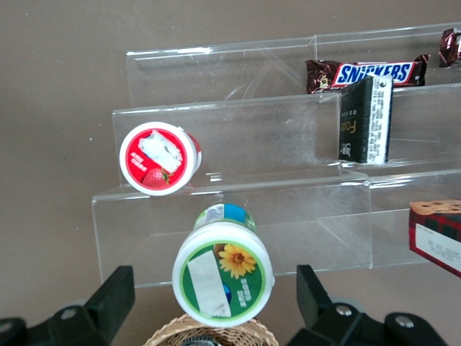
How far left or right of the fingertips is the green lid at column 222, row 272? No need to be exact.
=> 4 mm to the right
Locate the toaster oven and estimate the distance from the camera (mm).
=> No toaster oven in this image
